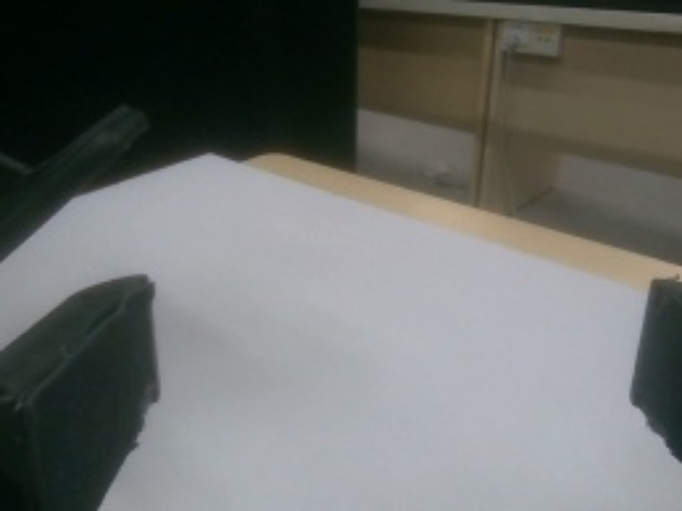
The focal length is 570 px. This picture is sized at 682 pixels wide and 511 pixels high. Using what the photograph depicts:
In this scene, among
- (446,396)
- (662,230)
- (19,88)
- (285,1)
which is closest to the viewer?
(446,396)

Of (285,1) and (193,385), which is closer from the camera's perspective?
(193,385)

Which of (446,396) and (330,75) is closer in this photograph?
(446,396)

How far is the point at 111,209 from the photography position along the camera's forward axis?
54.1 cm

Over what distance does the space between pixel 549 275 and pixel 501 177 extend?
4.999 feet

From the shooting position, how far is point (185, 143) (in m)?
1.492

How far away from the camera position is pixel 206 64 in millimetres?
1496

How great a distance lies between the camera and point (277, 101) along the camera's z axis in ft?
5.282

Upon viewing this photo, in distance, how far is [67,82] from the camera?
116.6 centimetres

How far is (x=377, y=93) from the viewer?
2026mm

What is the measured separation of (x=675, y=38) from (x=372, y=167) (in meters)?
1.349

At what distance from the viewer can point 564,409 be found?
29.8 cm

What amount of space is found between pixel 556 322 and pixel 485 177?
1.551 metres

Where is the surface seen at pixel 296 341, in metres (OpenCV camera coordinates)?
(-0.028, 0.053, 0.356)

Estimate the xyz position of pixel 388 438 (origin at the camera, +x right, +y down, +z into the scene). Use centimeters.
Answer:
(2.4, 9.1, 28.4)

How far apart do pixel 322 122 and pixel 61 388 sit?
1.570 meters

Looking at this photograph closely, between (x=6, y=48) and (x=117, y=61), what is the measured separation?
0.252m

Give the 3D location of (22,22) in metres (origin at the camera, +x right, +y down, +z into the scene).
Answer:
(-0.592, -0.434, 1.066)

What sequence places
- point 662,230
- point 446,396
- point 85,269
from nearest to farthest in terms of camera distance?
1. point 446,396
2. point 85,269
3. point 662,230

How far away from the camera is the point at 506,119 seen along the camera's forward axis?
174.1cm

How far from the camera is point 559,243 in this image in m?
0.508

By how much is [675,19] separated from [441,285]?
4.264 feet

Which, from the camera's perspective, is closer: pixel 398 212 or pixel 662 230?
pixel 398 212
